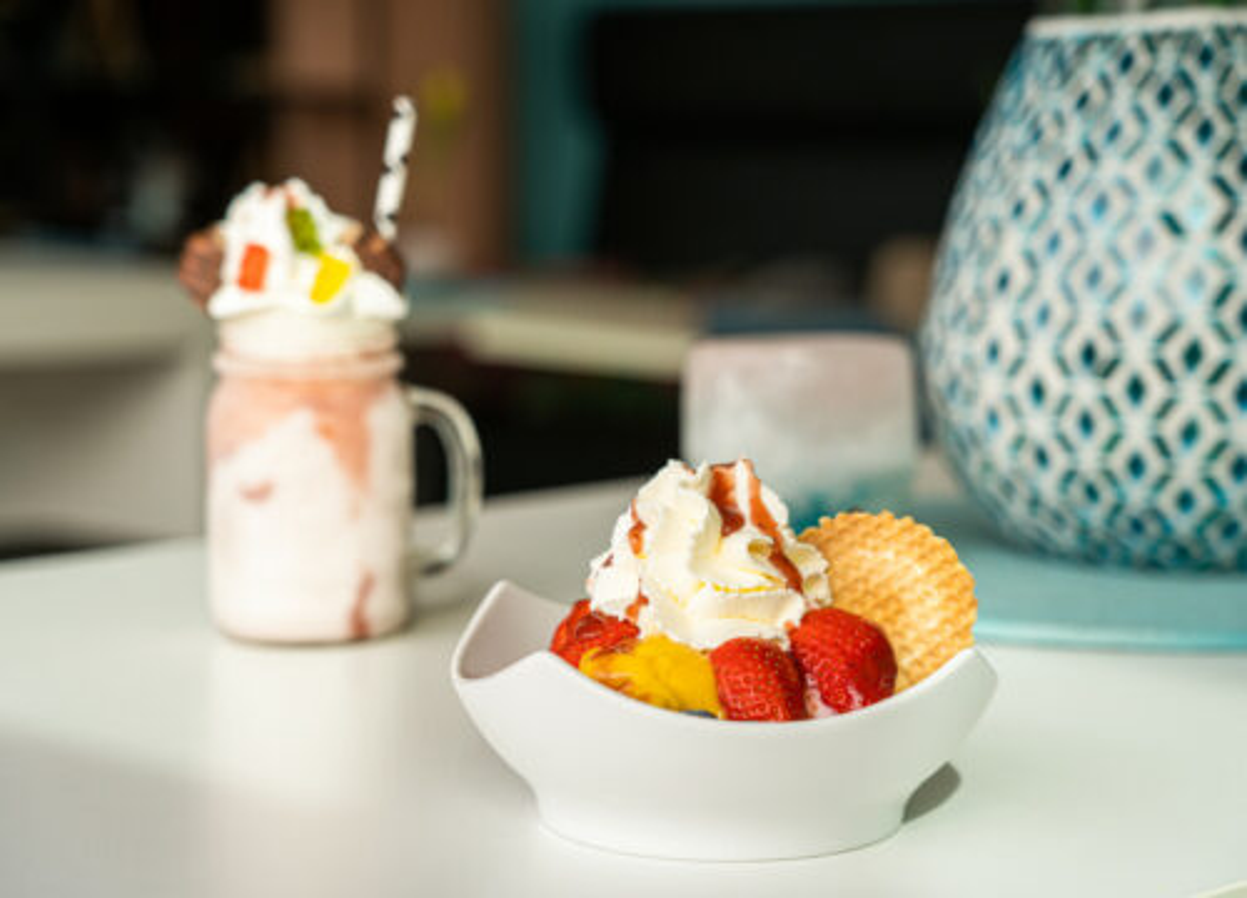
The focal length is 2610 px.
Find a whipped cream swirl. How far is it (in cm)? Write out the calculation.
Position in the image: (709, 560)
Edges: (594, 560), (826, 569)
Apparent size = sqrt((826 - 594)^2 + (569 - 560)^2) = 232 px
True size ≈ 7.1 cm
Depth = focal length * true size / apparent size = 2610 * 7.1 / 232 = 79.9 cm
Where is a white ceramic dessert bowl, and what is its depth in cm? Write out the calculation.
Position in the image: (692, 757)
Edges: (472, 717), (921, 782)
Apparent size = sqrt((921 - 472)^2 + (782 - 717)^2) = 454 px
True size ≈ 13.1 cm
Depth = focal length * true size / apparent size = 2610 * 13.1 / 454 = 75.3 cm
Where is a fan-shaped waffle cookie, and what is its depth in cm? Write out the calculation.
Position in the image: (901, 587)
Edges: (836, 517), (958, 649)
Apparent size = sqrt((958 - 836)^2 + (649 - 517)^2) = 180 px
True size ≈ 5.6 cm
Depth = focal length * true size / apparent size = 2610 * 5.6 / 180 = 81.2 cm
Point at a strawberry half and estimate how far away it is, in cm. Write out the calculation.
Position in the image: (844, 659)
Edges: (804, 617), (886, 697)
Apparent size = sqrt((886 - 804)^2 + (697 - 617)^2) = 115 px
True size ≈ 3.4 cm
Depth = focal length * true size / apparent size = 2610 * 3.4 / 115 = 77.2 cm
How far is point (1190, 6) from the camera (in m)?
1.11
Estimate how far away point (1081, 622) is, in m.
1.02
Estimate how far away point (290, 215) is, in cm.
101.0
